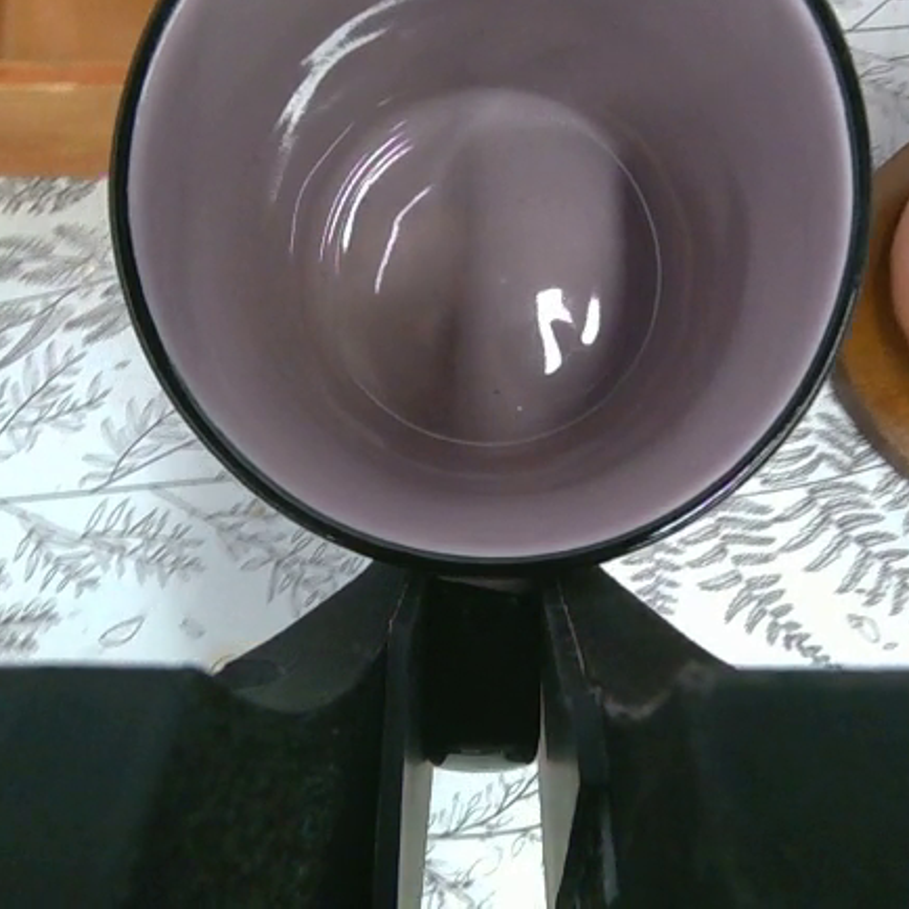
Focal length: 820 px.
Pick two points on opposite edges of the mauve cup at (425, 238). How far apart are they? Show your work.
Actual size: about 8.7 cm
Edge pixels: (114, 238), (863, 238)
Apparent size = 863 - 114 = 749 px
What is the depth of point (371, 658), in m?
0.079
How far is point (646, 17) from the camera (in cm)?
11.2
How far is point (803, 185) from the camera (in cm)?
10.2
